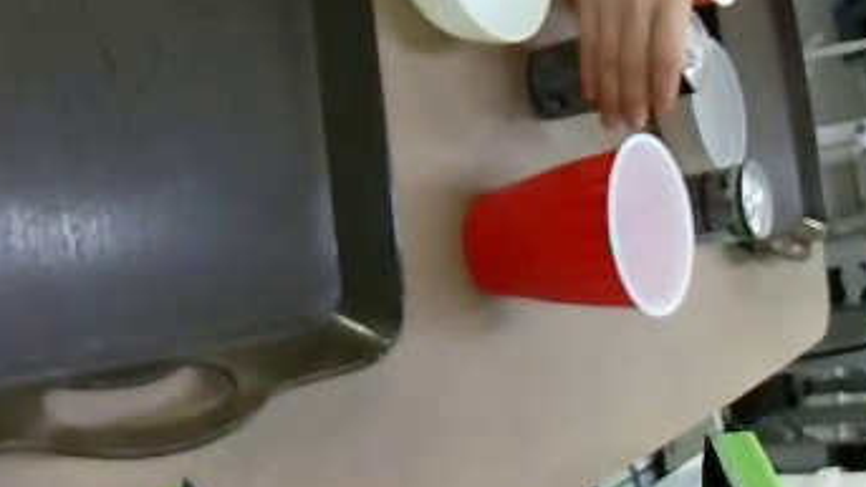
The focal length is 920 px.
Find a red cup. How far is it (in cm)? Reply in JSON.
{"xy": [589, 233], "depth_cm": 45.6}
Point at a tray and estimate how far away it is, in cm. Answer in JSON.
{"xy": [74, 140], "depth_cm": 33.6}
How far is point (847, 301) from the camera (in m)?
2.204
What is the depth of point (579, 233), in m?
0.461
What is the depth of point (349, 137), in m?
0.440
